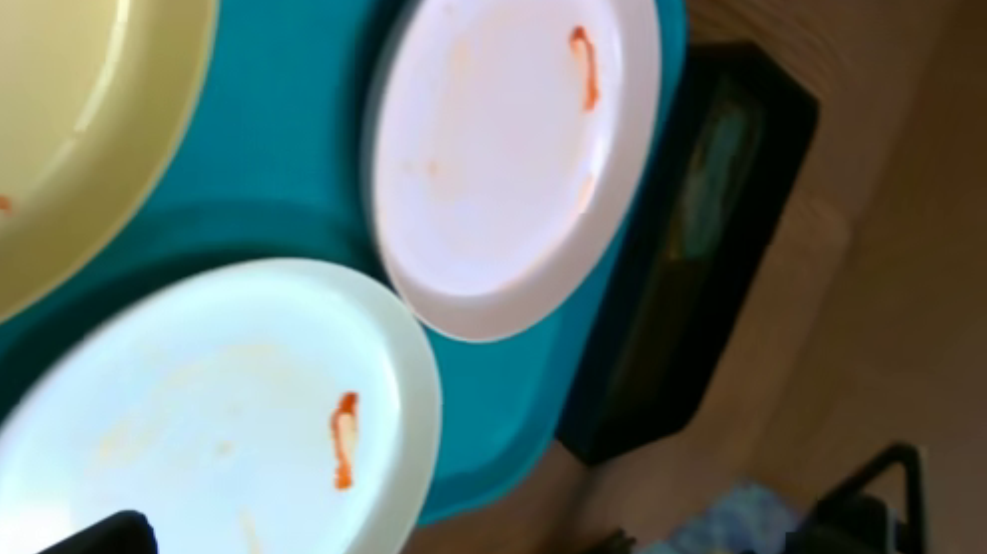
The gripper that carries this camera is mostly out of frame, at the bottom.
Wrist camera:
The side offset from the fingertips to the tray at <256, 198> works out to 7.2 centimeters to the left.
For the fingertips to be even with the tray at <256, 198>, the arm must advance 14.3 centimeters.
